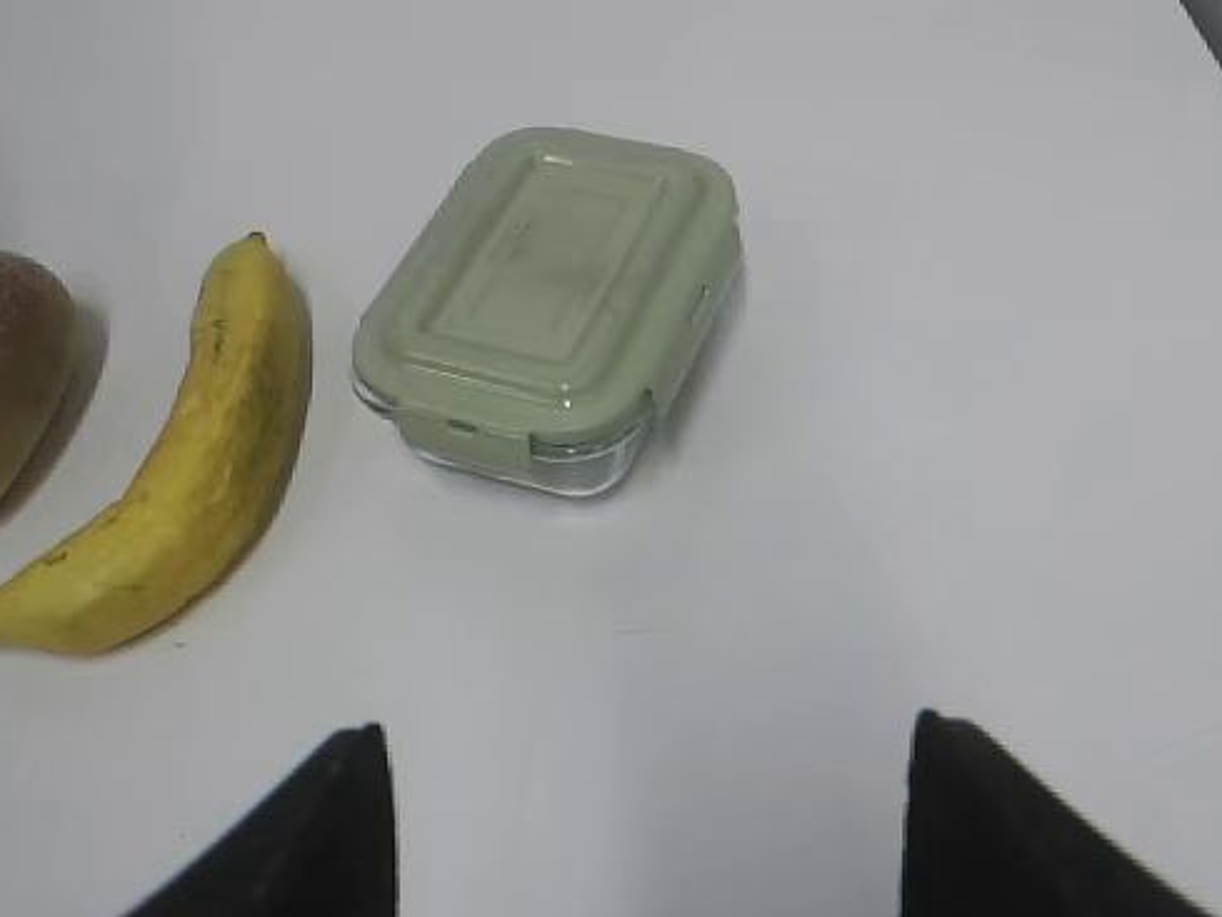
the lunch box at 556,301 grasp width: 109 mm.
